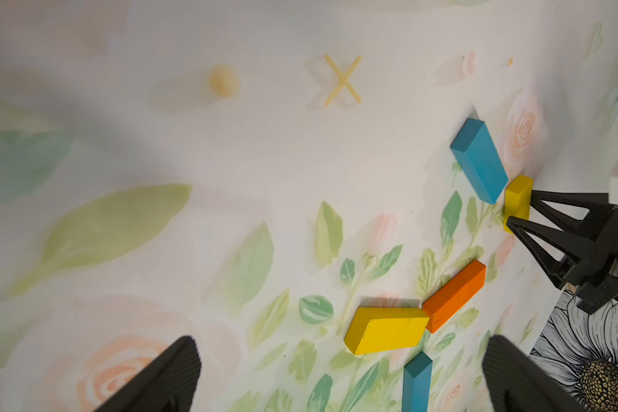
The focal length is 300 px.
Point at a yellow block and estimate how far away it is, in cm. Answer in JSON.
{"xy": [382, 329], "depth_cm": 23.5}
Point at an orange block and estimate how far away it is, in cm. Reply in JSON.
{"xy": [450, 298], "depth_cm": 29.0}
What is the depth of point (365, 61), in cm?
16.3
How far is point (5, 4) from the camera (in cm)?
8.4
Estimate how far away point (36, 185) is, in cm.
10.1
